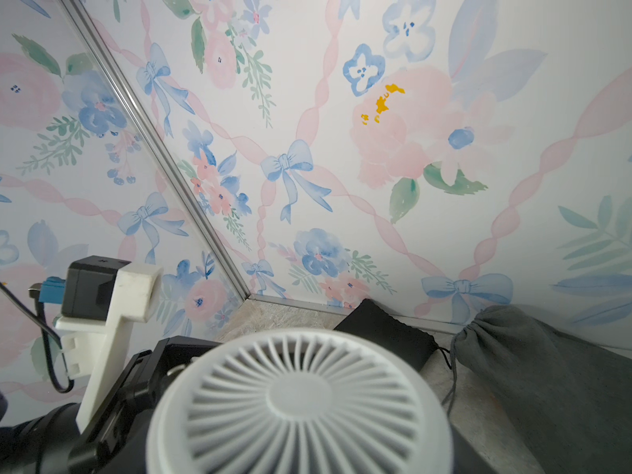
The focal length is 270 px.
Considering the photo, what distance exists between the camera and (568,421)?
1.015 feet

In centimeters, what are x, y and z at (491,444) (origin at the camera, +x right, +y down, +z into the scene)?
(24.3, 26.9, 38.3)

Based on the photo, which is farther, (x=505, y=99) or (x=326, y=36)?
(x=326, y=36)

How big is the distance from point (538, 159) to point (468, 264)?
6.66 inches

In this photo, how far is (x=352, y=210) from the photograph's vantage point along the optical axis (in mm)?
508

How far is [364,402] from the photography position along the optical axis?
67 mm

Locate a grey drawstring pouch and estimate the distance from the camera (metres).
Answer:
[577,389], 0.337 metres

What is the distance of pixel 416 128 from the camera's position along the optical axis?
379 mm

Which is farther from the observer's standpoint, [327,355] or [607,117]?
[607,117]

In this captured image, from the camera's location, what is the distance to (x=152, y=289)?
167 mm

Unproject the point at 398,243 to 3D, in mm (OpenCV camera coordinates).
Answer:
(147, 12, 489)

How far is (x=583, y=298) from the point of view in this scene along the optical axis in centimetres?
38.1

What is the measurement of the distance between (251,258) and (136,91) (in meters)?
0.530

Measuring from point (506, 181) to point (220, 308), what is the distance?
2.941ft

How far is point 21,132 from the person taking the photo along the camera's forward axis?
0.552 metres

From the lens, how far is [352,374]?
0.075m

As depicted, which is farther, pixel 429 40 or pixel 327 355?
pixel 429 40

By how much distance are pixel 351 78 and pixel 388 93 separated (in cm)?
5.9
